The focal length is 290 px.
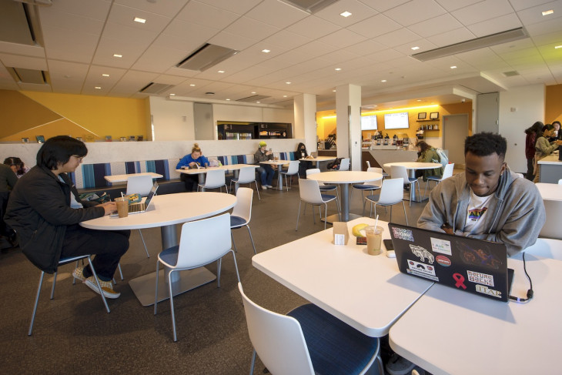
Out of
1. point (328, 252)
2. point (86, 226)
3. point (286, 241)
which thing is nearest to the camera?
point (328, 252)

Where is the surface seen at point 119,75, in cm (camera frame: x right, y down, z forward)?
(-371, -257, 658)

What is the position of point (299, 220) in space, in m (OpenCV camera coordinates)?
(0.30, 0.53, 4.61)

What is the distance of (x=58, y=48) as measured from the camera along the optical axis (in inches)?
184

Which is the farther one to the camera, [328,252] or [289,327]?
[328,252]

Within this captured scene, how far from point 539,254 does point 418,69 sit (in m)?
6.75

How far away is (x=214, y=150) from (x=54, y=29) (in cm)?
438

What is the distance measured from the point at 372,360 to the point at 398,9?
4.17 m

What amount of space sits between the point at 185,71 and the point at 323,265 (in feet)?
21.0

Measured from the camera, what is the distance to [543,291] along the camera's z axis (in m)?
0.98

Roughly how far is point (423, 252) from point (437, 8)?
406 centimetres

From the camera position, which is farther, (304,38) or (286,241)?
(304,38)

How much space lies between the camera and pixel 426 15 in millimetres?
3930

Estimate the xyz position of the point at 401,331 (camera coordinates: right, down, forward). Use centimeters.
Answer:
(34, 41, 82)

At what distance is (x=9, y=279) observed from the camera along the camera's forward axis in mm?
2846

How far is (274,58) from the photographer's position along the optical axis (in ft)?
18.6

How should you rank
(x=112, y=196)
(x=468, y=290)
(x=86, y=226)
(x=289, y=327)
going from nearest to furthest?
(x=289, y=327)
(x=468, y=290)
(x=86, y=226)
(x=112, y=196)

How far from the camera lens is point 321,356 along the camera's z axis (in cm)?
110

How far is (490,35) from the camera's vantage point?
479cm

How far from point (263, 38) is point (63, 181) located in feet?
12.0

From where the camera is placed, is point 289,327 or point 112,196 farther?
point 112,196

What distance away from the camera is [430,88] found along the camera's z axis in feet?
29.7

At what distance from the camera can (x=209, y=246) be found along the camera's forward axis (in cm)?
200
